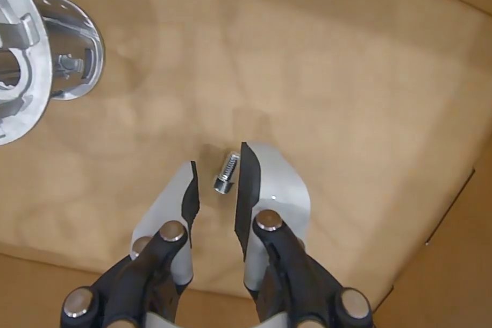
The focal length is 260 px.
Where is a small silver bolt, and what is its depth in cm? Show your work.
Location: (222, 185)
Opposite edges: (220, 193), (233, 152)
Size in the image = √((233 − 220)² + (193 − 152)²) = 43 px
Real size ≈ 2.4 cm
Distance from the camera = focal length × real size ÷ size in the image = 260 × 2.4 ÷ 43 = 14.5 cm
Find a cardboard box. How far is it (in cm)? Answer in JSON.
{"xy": [397, 39], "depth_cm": 12.1}
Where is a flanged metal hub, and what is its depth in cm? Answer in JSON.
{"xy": [2, 49], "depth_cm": 6.8}
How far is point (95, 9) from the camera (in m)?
0.113
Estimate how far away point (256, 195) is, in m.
0.097
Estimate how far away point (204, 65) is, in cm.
12.4
